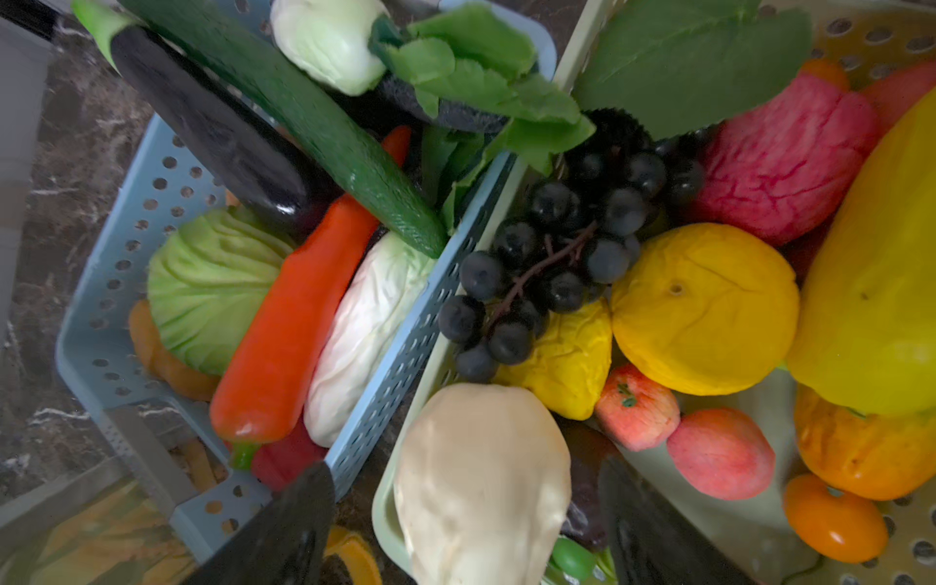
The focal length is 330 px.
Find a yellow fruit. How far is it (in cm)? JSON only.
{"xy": [707, 297], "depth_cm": 12.5}
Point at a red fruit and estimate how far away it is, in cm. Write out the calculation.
Location: (719, 449)
Edge pixels: (685, 478), (760, 431)
Span in pixels = √((760 - 685)² + (478 - 431)²) = 89 px
True span ≈ 3.9 cm
Distance = focal length · true span / span in pixels = 330 · 3.9 / 89 = 14.5 cm
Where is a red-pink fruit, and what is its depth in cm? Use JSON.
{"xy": [785, 155], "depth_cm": 12.6}
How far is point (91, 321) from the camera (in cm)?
22.6
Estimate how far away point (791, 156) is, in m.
0.126
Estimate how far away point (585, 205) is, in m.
0.133
